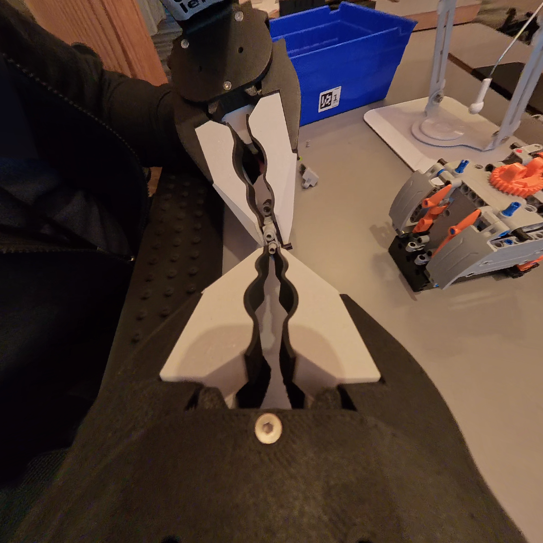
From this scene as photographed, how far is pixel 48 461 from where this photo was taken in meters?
0.25

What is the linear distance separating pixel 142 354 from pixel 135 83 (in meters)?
0.38

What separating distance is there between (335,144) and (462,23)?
2.162 ft

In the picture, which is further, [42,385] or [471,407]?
[42,385]

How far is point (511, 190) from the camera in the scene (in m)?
0.15

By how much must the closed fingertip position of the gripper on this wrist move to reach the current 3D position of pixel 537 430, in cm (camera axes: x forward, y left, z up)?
(1.1, -19.1, -12.9)

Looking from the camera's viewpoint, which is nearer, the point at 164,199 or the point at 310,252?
the point at 310,252

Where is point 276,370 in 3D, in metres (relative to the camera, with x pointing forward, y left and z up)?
(0.202, -0.004, -0.088)

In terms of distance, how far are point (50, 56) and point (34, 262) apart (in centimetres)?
23.6

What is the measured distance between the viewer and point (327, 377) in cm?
6.4

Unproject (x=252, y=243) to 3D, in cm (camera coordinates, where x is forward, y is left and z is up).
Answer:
(28.3, 2.3, 3.5)

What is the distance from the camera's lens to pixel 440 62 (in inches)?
13.44

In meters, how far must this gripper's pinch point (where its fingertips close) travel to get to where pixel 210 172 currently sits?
0.07

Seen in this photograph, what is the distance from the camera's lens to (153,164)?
34.1 centimetres

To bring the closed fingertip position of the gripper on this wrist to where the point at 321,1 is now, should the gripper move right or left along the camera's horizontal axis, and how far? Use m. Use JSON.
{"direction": "right", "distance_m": 0.133}

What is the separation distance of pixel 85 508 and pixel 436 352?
0.780ft

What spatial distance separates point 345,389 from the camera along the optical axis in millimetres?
61

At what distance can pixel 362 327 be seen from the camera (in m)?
0.08

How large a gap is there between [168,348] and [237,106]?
17.6cm

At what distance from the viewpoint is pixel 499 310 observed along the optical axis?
211 millimetres

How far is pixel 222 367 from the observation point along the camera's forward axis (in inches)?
2.58

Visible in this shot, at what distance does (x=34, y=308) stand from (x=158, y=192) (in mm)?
202

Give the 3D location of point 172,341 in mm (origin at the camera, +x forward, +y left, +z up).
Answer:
(73, 32, -22)

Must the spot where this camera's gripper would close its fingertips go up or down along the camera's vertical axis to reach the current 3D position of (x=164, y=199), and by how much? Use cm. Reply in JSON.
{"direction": "up", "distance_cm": 8.2}

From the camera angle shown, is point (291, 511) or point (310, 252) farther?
point (310, 252)

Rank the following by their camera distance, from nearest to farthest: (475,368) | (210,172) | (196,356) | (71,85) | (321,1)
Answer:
(196,356), (210,172), (475,368), (71,85), (321,1)

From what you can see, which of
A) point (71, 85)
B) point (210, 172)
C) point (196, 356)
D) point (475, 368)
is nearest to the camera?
point (196, 356)
